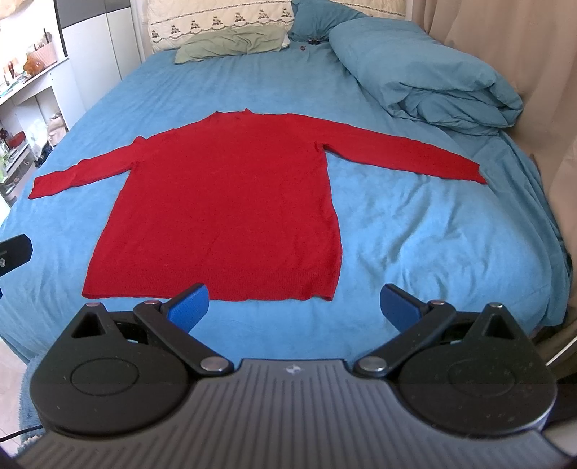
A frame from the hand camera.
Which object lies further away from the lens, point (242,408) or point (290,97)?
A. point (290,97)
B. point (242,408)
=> A
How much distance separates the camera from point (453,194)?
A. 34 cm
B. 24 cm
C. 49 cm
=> C
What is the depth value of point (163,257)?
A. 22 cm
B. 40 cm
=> B
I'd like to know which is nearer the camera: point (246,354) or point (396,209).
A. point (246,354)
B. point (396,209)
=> A
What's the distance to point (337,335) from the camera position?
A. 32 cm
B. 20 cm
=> A
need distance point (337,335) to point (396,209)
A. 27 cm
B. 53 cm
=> A
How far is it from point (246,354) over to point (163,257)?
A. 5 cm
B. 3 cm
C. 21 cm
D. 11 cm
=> C
